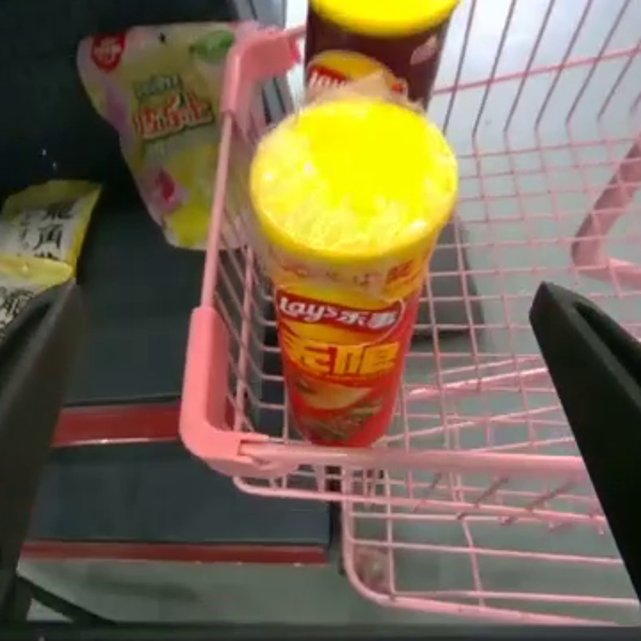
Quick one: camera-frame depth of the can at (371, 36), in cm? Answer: Roughly 25.3cm
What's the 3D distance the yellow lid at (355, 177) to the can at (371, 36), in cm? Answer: Roughly 10.7cm
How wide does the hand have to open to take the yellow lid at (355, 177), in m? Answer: Roughly 0.065m
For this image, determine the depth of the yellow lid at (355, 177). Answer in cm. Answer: Roughly 18.4cm
